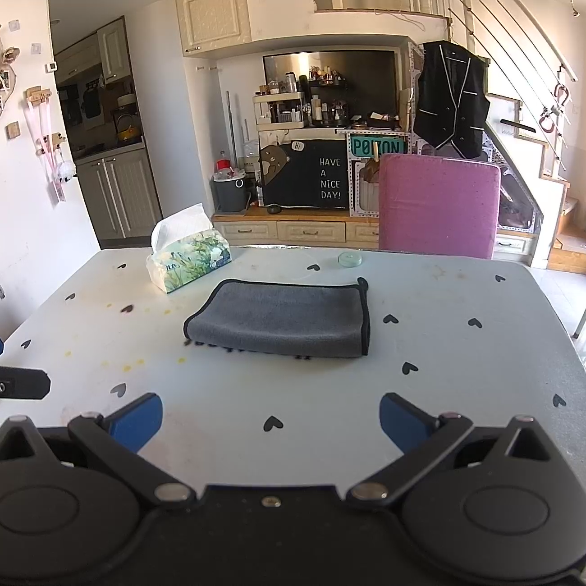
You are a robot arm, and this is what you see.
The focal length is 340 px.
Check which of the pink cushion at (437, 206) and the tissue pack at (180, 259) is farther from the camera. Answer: The pink cushion.
